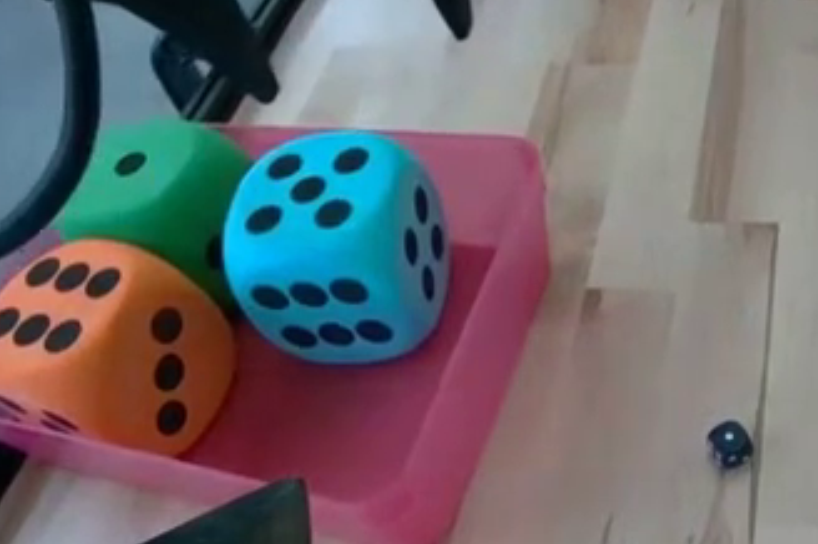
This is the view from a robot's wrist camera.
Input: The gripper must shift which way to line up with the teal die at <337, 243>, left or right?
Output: left
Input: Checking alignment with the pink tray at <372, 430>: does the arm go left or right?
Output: left
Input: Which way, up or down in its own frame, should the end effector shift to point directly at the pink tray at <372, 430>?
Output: down
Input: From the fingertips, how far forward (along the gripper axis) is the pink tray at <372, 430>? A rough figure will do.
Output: around 24 cm
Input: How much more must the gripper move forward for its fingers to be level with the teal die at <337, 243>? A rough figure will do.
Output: around 23 cm
